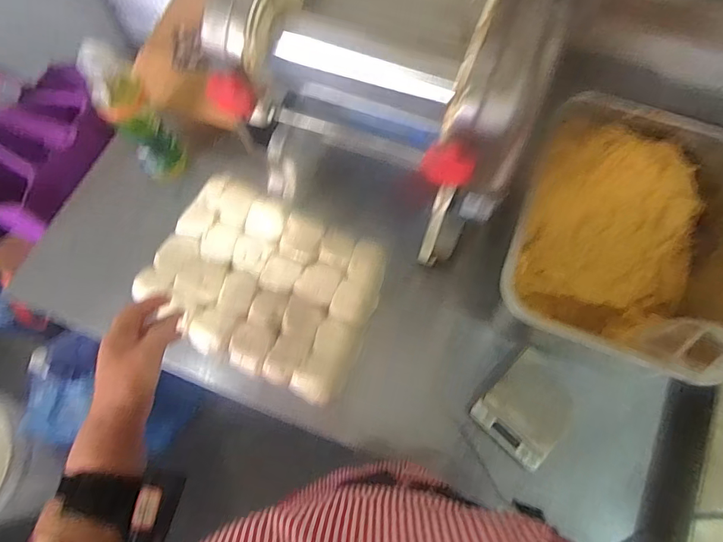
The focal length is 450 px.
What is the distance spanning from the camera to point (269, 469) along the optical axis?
128.7cm

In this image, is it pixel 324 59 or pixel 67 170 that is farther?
pixel 67 170

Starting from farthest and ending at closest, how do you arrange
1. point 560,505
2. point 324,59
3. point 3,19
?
point 3,19
point 560,505
point 324,59

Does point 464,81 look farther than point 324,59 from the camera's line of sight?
No

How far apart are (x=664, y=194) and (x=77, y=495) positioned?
2.412ft

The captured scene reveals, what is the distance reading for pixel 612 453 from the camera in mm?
570

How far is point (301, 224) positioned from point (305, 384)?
0.222 metres

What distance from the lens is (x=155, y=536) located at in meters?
0.385

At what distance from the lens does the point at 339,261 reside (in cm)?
62.6

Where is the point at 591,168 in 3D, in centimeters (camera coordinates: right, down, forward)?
(30.0, -13.4, 58.4)

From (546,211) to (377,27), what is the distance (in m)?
0.310

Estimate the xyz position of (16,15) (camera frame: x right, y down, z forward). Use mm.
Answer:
(-815, -603, 1056)

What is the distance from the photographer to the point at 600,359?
22.80 inches

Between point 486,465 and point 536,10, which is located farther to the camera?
point 486,465

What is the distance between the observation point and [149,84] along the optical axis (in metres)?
0.697

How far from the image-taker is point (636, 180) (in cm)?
58.9

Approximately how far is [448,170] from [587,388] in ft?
1.256

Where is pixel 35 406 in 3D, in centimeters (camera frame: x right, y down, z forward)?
(-68.6, 28.5, 94.1)

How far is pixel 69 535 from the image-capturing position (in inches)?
13.90

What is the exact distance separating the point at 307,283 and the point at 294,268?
1.11 inches

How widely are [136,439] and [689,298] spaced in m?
0.675

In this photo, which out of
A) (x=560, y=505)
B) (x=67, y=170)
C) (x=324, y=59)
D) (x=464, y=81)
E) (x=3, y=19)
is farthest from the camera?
(x=3, y=19)

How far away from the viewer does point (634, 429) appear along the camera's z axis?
56.8cm
